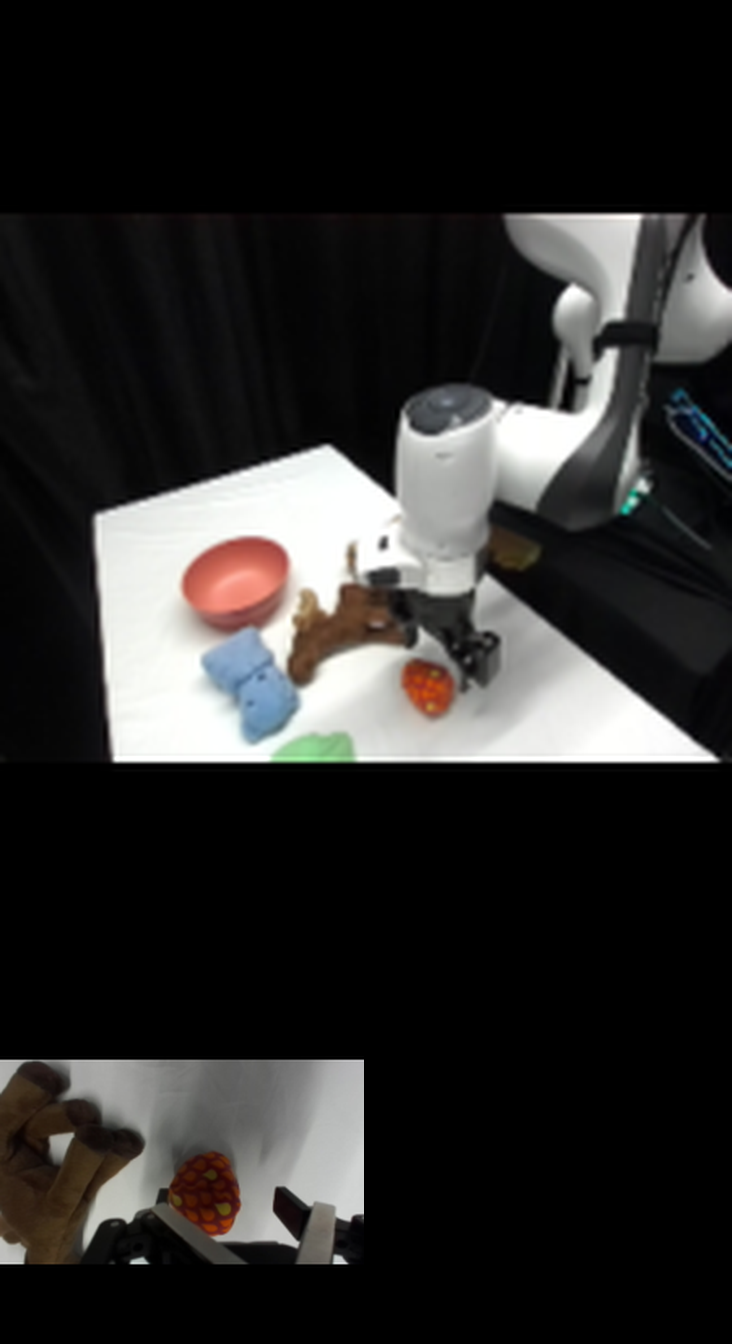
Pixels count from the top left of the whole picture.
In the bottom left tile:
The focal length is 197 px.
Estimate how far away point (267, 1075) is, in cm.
18.0
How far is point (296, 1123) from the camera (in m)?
0.193
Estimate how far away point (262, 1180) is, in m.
0.207
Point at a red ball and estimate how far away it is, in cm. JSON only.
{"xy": [205, 1193], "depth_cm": 16.0}
